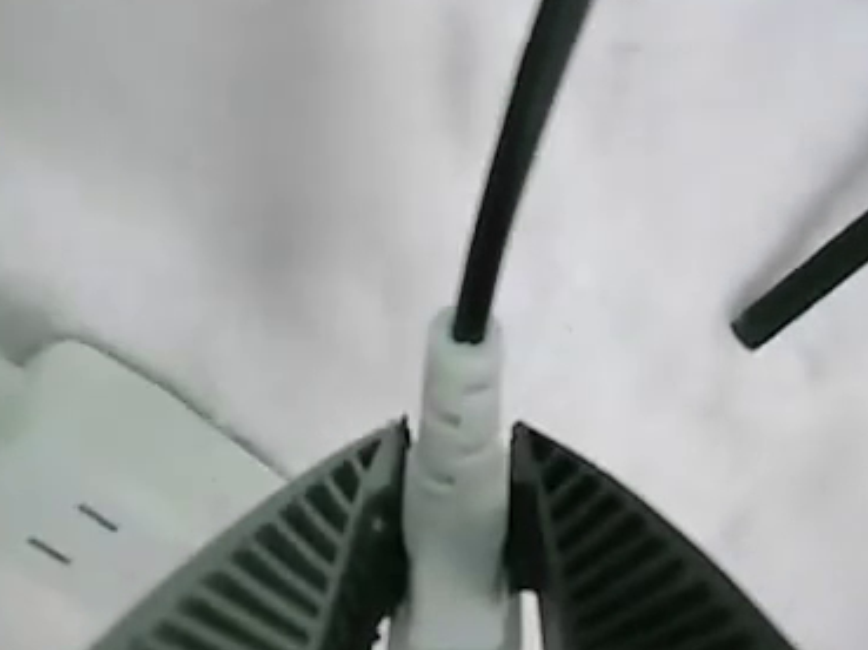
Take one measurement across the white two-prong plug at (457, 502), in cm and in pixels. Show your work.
Physical size ≈ 1.1 cm
Edge pixels: (404, 498), (507, 507)
Apparent size = sqrt((507 - 404)^2 + (507 - 498)^2) = 103 px
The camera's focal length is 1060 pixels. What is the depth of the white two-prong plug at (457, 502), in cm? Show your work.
Depth = focal length * physical size / apparent size = 1060 * 1.1 / 103 = 11.3 cm
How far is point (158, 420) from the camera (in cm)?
15.8
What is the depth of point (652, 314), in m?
0.15
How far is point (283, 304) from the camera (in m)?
0.15
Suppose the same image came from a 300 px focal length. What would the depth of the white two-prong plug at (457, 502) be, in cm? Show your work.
Depth = focal length * physical size / apparent size = 300 * 1.1 / 103 = 3.2 cm
